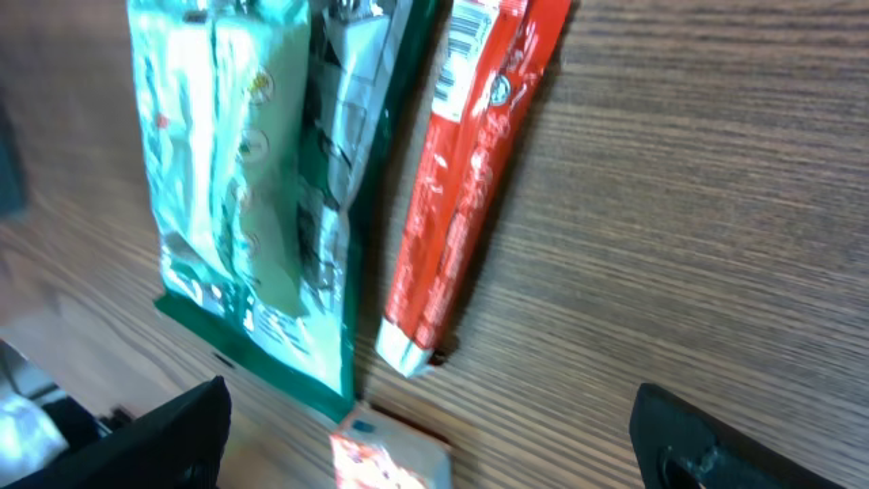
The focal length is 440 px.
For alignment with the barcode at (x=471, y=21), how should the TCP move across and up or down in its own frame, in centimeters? Right 1.2 centimeters, then up 7.7 centimeters.
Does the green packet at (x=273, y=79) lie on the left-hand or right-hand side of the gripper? Left.
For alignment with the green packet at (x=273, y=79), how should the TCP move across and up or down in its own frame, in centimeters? Left 4.9 centimeters, then up 6.1 centimeters.
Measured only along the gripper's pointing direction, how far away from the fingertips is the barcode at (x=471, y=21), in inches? 2.7 inches.
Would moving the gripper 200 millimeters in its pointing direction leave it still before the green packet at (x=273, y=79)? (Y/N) N.
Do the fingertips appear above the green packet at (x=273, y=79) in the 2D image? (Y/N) N.
